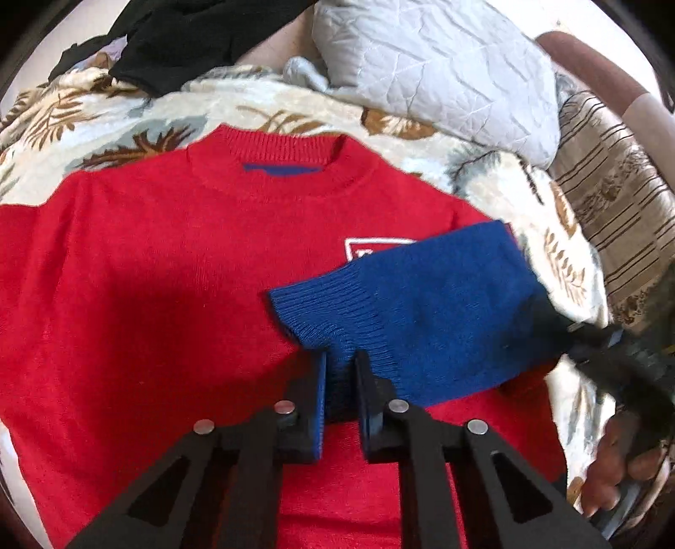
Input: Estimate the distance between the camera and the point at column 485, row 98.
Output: 25.7 cm.
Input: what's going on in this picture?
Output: a black gripper is holding the blue sleeve of a red sweater that's spread out on a leaf-patterned cover, with another gripper and a hand at the right.
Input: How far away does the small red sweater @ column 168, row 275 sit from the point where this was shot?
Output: I'd estimate 11.4 cm.
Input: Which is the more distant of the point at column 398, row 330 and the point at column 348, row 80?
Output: The point at column 348, row 80, by depth.
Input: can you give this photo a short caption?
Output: folding the sleeve of a red and blue sweater with grippers.
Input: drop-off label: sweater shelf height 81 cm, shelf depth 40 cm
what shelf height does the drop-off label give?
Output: the shelf height is 81 cm.
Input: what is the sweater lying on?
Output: it's lying on a cream cover with a leaf pattern.
